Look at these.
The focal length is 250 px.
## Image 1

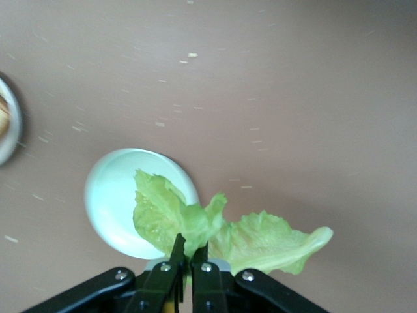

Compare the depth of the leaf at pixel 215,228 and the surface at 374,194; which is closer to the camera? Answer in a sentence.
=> The leaf at pixel 215,228 is nearer.
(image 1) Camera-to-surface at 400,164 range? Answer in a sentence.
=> That's 373mm.
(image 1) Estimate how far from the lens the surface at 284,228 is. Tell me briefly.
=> Roughly 187mm from the viewpoint.
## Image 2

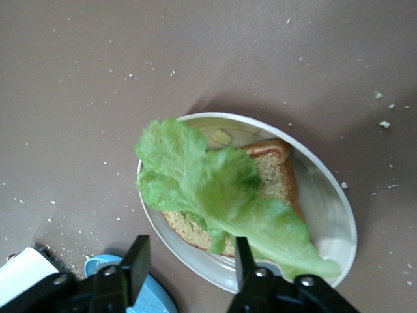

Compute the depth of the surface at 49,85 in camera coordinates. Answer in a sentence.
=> I'd say 295mm.
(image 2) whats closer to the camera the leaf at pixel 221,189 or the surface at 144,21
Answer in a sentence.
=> The leaf at pixel 221,189 sits closer.
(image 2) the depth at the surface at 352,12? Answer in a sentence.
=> It's roughly 140mm from the lens.
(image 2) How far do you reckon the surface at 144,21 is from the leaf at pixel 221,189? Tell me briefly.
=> 148mm
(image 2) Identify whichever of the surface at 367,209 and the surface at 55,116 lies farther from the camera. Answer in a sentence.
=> The surface at 55,116 is farther.
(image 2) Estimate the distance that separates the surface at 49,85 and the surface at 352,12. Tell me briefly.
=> approx 311mm
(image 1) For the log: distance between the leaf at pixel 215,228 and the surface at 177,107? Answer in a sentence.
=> They're about 289mm apart.
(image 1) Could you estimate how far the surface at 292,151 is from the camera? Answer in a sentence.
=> The depth is 396mm.
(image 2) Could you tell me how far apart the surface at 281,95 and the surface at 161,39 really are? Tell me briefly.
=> Approximately 105mm.
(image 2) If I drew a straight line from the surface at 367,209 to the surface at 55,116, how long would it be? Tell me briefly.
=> Roughly 352mm.
